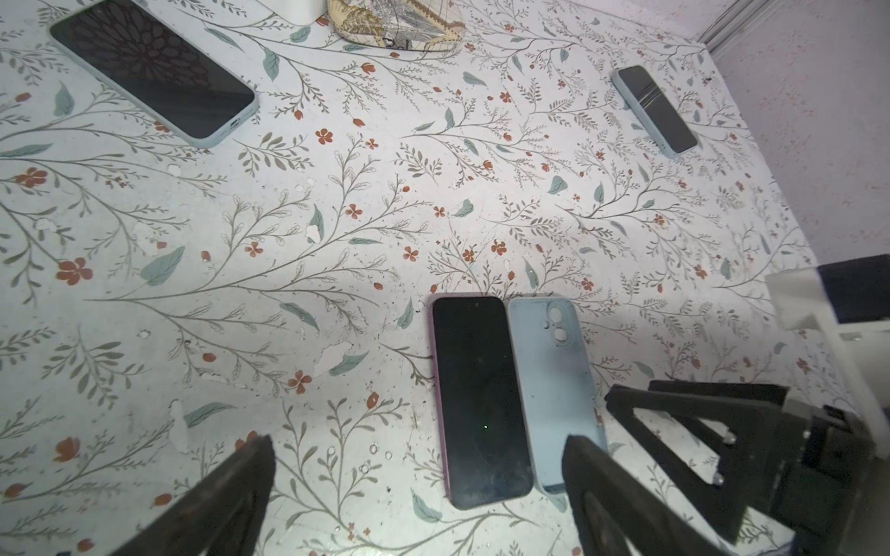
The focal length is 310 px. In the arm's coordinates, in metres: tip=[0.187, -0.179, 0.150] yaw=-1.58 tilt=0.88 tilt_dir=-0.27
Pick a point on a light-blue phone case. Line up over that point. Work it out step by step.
Light-blue phone case: at (557, 387)
Spot straight below the gripper: (365, 424)
Gap right in the image: about 0.167 m
Gap up in the image: about 0.025 m
Image right, in the arm's axes = (cos(yaw), sin(yaw)) = (cos(-1.58), sin(-1.58)) = (-0.009, -1.000)
Image up, in the arm's axes = (-sin(yaw), cos(yaw)) = (1.000, -0.009)
Move = gap right * image right + gap up * image up = 0.167 * (-0.009, -1.000) + 0.025 * (1.000, -0.009) = (0.023, -0.167) m
New position = tip + move = (0.187, -0.179) + (0.023, -0.167) = (0.210, -0.346) m
Distance to move = sqrt(0.023^2 + (-0.167)^2) = 0.169 m
Lined up to begin with (within 0.02 m)? 0.169 >= 0.02, so no
